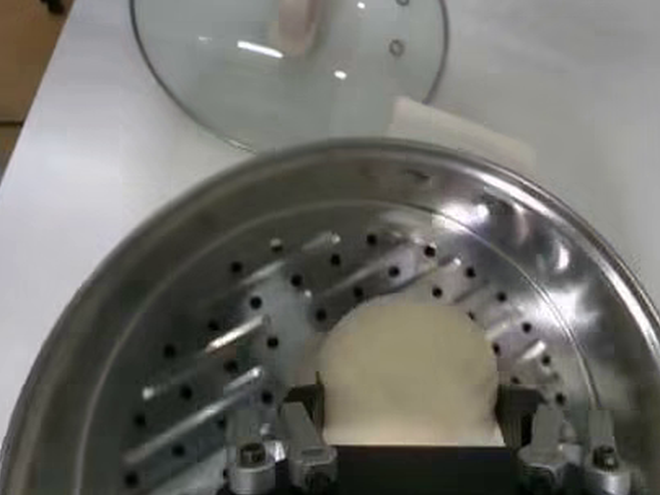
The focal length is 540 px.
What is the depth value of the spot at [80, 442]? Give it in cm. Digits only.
25.3
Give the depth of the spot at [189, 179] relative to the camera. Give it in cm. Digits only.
45.5
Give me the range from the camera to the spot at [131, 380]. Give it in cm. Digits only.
27.2
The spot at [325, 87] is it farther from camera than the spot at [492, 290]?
yes
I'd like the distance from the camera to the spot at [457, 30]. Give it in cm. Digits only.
52.0
